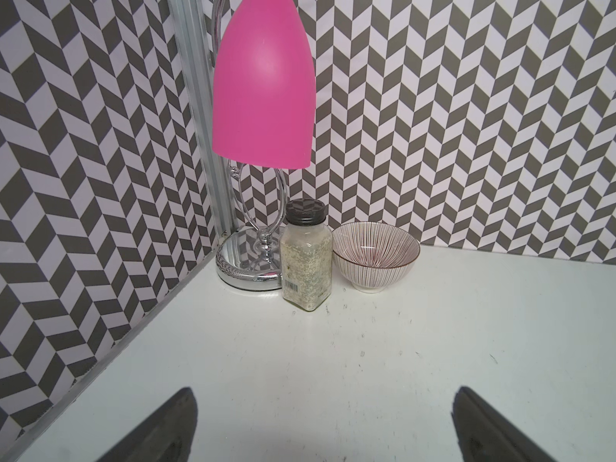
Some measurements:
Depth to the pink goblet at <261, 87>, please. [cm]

18.6

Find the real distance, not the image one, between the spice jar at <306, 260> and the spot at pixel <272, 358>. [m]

0.098

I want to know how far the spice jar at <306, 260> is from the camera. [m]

0.275

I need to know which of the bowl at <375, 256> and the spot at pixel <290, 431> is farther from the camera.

bowl at <375, 256>

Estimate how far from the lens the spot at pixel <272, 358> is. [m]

0.250

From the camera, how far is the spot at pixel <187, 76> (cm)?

42.8

